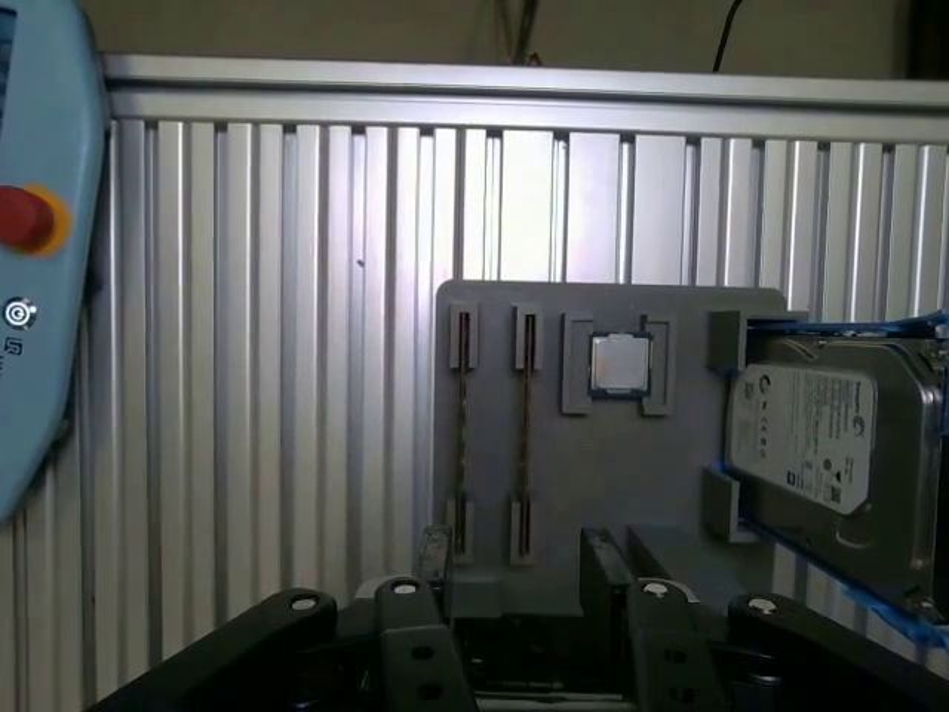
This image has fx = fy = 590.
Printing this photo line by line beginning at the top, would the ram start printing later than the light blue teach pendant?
yes
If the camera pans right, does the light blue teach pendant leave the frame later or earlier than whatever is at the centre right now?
earlier
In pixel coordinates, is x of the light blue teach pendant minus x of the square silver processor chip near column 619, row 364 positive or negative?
negative
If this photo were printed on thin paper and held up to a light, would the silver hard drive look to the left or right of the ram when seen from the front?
right
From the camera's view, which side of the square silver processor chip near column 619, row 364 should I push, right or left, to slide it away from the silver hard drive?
right
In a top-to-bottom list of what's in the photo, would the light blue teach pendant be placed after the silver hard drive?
no
